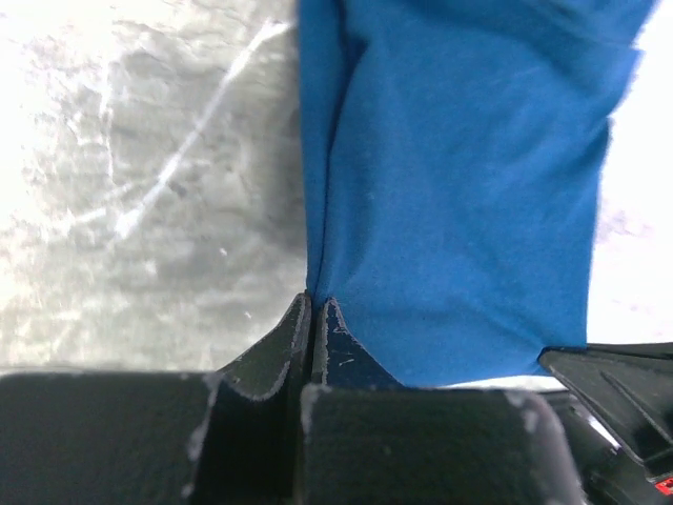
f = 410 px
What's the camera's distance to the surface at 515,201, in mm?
~256 millimeters

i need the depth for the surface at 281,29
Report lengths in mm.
~173 millimeters

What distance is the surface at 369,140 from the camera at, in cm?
~19.8 centimeters

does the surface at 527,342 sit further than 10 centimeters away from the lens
yes

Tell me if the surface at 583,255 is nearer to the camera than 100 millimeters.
no

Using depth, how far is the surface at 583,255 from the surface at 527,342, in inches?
~3.0 inches

